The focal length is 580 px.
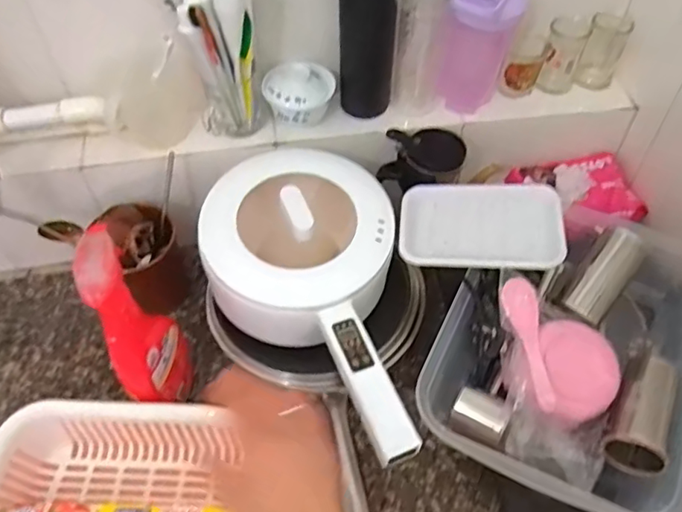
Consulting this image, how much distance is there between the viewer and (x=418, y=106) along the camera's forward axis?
2.666 ft

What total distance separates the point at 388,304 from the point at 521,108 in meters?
0.34

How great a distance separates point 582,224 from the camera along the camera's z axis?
0.77m

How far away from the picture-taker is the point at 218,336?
2.297 ft

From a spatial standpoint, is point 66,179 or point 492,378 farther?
point 66,179

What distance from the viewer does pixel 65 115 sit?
0.69 m

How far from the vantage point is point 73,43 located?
2.319ft

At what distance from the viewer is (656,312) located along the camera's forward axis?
2.358 ft

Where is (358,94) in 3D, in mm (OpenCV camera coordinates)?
(23, -215, 769)

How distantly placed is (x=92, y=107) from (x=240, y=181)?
202 mm

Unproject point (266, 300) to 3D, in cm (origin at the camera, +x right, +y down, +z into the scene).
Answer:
(-8.2, 4.8, 62.9)

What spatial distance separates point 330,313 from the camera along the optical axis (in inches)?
24.55

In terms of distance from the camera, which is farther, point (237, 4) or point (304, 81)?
point (304, 81)

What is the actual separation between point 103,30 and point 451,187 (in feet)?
1.52

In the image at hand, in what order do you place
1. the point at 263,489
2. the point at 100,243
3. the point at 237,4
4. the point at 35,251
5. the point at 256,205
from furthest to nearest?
the point at 35,251 → the point at 256,205 → the point at 237,4 → the point at 100,243 → the point at 263,489

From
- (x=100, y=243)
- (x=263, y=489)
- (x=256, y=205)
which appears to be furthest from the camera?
(x=256, y=205)

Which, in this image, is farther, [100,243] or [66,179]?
[66,179]

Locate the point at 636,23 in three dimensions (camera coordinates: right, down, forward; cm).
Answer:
(40.0, -31.5, 78.1)

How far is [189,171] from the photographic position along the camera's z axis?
76.9 centimetres

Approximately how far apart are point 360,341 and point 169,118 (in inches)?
16.49

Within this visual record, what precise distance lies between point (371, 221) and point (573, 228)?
0.963 feet

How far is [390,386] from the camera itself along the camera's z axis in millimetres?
581

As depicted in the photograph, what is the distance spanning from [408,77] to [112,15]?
14.85 inches
